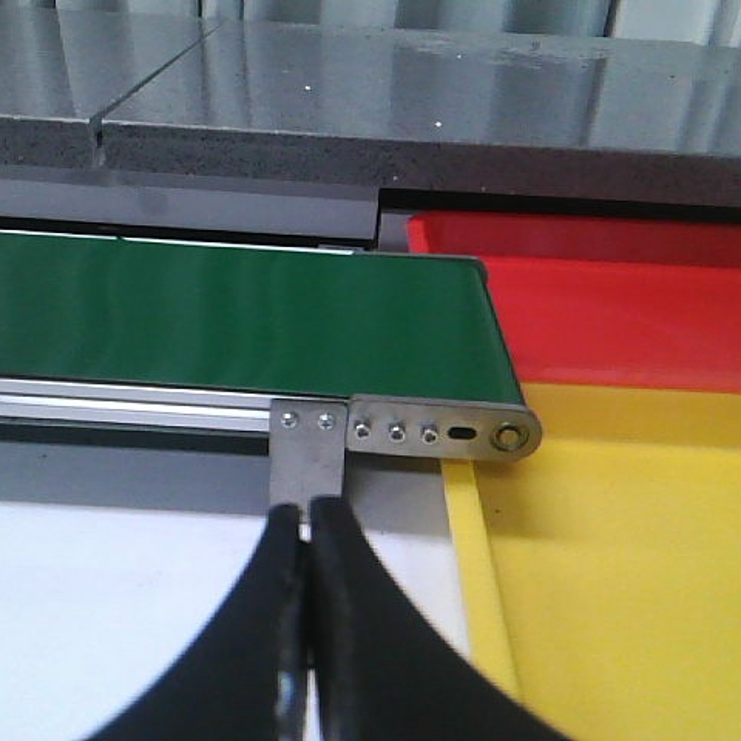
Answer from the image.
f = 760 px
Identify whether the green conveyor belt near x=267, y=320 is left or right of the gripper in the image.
left
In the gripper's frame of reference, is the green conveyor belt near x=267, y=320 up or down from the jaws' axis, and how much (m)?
down by 0.046 m
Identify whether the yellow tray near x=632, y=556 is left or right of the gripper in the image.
right
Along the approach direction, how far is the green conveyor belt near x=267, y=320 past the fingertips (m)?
0.261 m
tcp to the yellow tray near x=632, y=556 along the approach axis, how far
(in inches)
7.4 in
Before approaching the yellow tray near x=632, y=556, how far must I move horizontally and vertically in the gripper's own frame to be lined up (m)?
right by 0.141 m and down by 0.132 m
